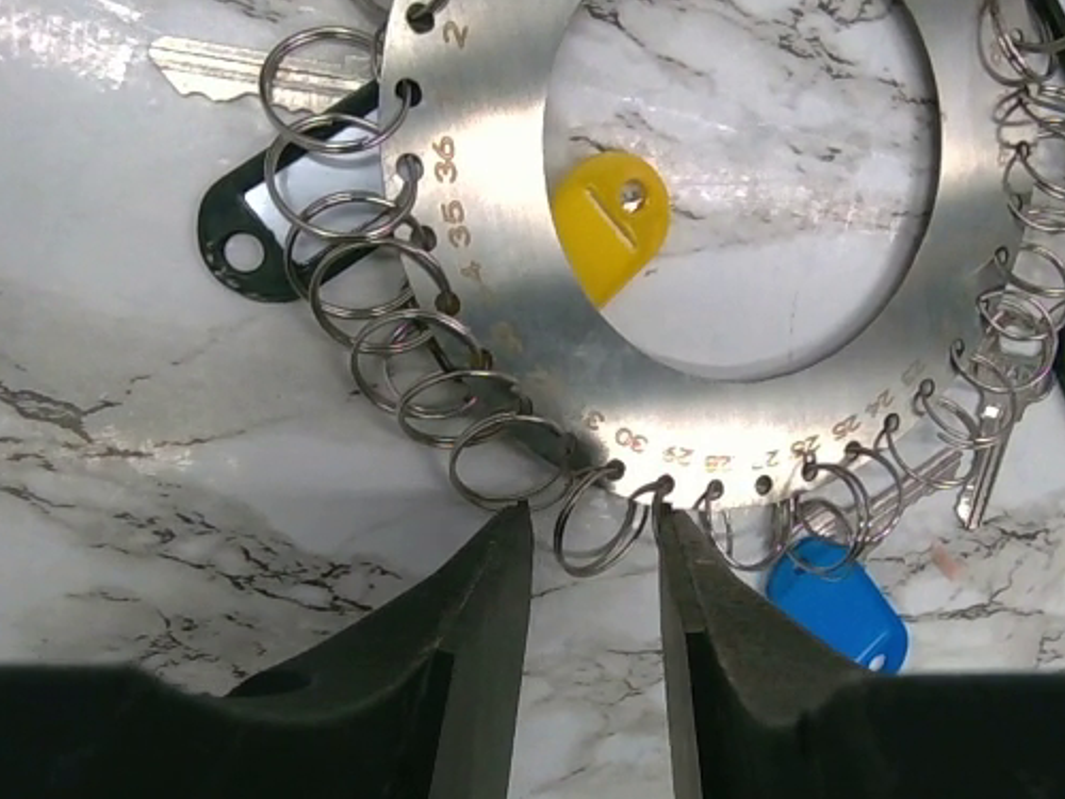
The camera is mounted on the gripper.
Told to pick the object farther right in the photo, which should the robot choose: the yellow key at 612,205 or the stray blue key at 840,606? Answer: the stray blue key
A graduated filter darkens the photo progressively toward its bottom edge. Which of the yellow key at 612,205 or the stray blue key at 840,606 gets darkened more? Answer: the stray blue key
